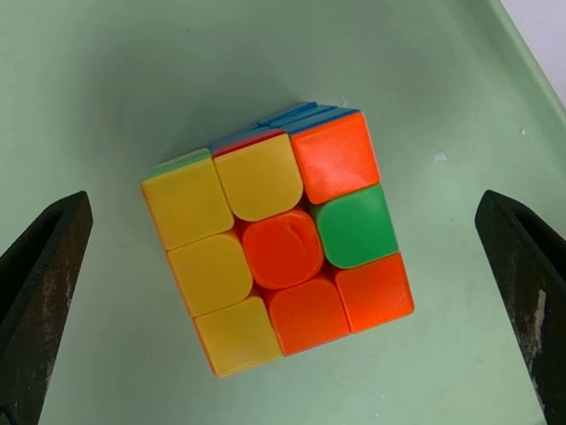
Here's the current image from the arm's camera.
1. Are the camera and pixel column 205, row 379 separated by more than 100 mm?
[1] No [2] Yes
[2]
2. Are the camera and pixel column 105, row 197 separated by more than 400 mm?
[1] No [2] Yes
[1]
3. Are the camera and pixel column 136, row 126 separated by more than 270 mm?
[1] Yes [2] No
[2]
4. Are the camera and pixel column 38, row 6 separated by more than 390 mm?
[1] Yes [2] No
[2]
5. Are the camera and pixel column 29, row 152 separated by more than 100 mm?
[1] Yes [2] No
[1]
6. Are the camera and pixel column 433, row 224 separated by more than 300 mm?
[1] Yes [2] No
[2]
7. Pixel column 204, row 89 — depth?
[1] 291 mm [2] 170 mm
[2]
